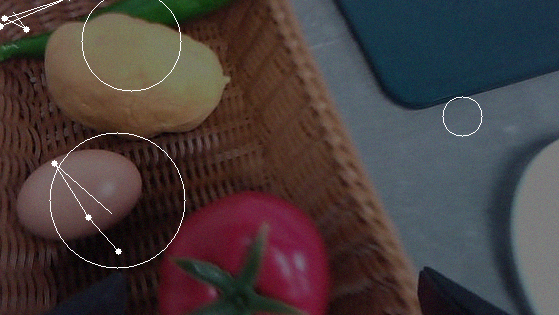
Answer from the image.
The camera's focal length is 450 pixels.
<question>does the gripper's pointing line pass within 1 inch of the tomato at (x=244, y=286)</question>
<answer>nope</answer>
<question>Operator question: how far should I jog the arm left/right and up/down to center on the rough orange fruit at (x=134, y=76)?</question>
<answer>2.8 inches left / 1.4 inches up</answer>
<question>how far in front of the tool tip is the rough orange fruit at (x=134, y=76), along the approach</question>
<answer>around 5.1 inches</answer>
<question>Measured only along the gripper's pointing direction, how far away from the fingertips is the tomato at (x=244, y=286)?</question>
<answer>around 1.9 inches</answer>
